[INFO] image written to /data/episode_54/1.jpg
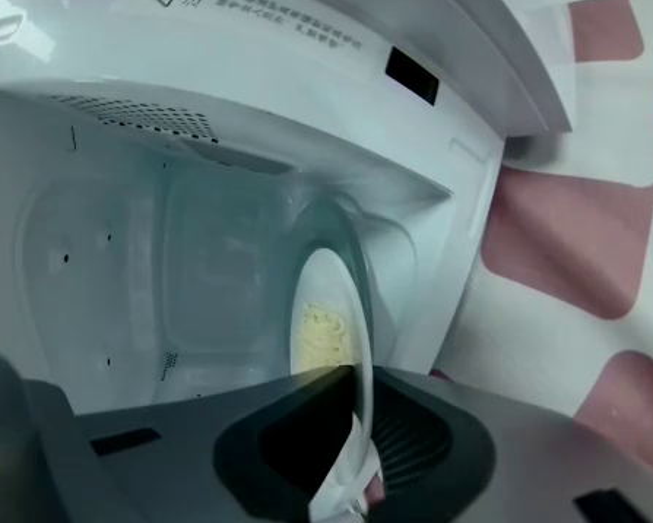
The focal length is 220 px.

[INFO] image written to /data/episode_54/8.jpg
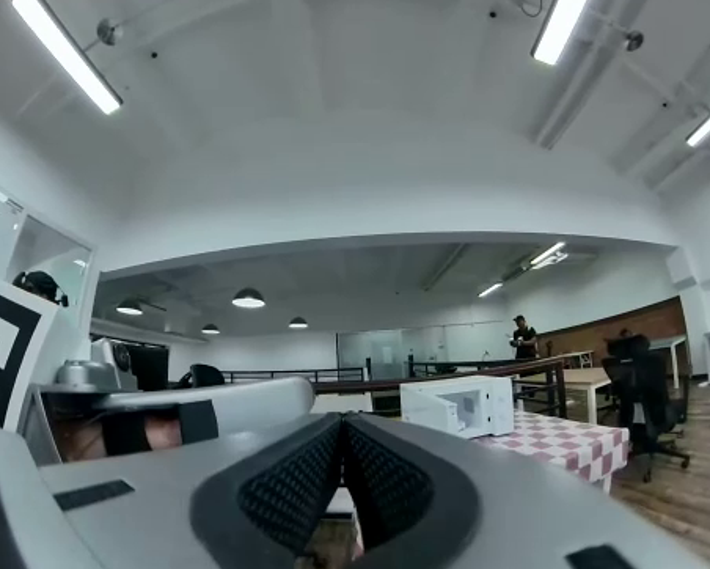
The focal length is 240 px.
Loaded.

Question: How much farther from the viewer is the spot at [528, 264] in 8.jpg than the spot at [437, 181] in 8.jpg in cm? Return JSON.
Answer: {"value_cm": 233.9}

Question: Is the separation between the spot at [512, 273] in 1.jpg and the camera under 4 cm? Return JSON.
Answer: {"value": false}

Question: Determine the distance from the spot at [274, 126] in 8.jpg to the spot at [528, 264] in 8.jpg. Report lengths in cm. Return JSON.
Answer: {"value_cm": 526.8}

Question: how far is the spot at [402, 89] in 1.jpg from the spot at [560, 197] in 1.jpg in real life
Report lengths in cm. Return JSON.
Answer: {"value_cm": 9.0}

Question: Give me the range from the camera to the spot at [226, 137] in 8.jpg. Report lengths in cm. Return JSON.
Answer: {"value_cm": 235.0}

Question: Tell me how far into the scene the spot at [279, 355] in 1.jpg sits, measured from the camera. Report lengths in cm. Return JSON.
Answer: {"value_cm": 30.7}

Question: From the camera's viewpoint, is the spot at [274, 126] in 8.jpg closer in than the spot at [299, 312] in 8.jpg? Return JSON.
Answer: {"value": true}

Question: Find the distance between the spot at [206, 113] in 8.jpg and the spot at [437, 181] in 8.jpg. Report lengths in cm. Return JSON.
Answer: {"value_cm": 260.7}

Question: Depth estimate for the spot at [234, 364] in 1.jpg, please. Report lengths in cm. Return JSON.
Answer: {"value_cm": 32.2}

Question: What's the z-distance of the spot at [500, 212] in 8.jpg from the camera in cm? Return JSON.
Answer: {"value_cm": 203.4}

